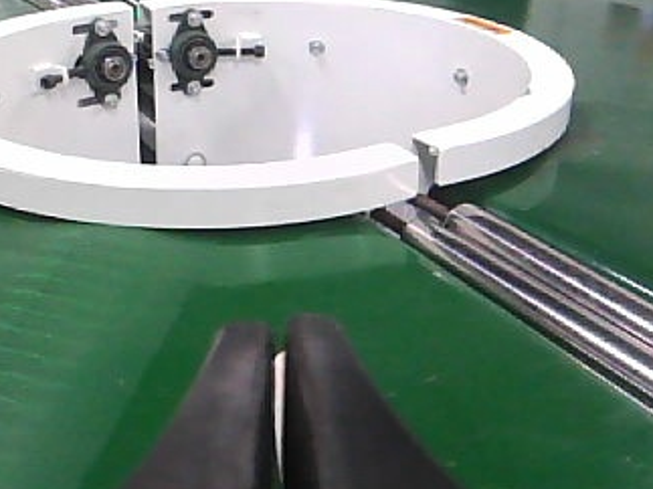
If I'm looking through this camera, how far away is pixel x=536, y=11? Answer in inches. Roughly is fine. Somewhere near 53 in.
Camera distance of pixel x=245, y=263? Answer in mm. Around 673 mm.
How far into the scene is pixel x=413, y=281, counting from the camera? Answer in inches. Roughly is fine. Around 26 in.
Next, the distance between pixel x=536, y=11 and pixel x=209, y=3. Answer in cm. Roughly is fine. 46 cm or so.
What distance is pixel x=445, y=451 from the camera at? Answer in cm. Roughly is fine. About 51 cm from the camera.
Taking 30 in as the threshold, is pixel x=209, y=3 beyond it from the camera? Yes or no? Yes
